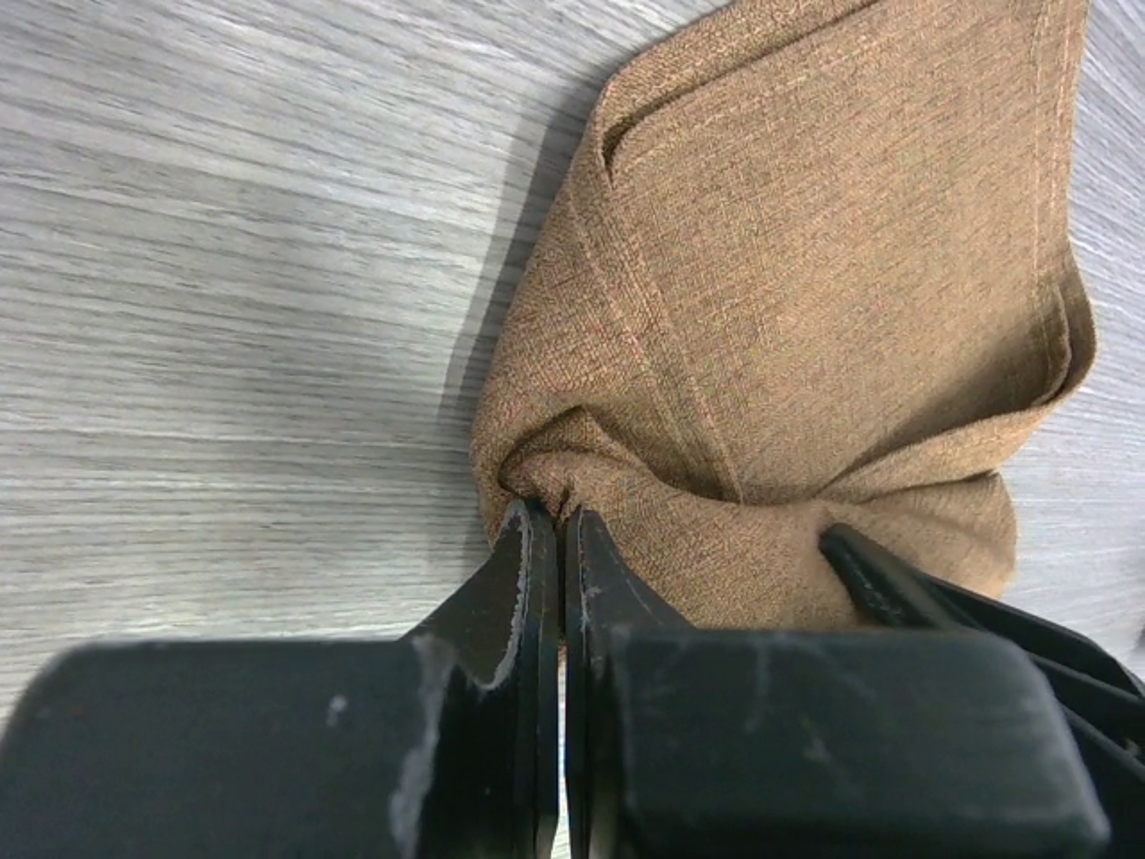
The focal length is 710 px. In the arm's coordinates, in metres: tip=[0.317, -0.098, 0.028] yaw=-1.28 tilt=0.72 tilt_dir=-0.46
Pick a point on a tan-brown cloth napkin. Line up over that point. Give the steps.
Tan-brown cloth napkin: pixel (800, 312)
Where the gripper would land: (523, 491)
Error right in the picture ~ 0.083 m
Error up in the picture ~ 0.034 m
Picture right, in the arm's axes = (cos(yaw), sin(yaw)) = (cos(-1.28), sin(-1.28)) = (0.287, -0.958)
Picture up, in the arm's axes = (-sin(yaw), cos(yaw)) = (0.958, 0.287)
Move = error right * picture right + error up * picture up = 0.083 * (0.287, -0.958) + 0.034 * (0.958, 0.287) = (0.056, -0.070) m
Goal = tip + move = (0.317, -0.098) + (0.056, -0.070) = (0.373, -0.168) m
Distance to move = sqrt(0.056**2 + (-0.070)**2) = 0.090 m
Lined up to begin with (within 0.02 m)? 0.090 >= 0.02, so no
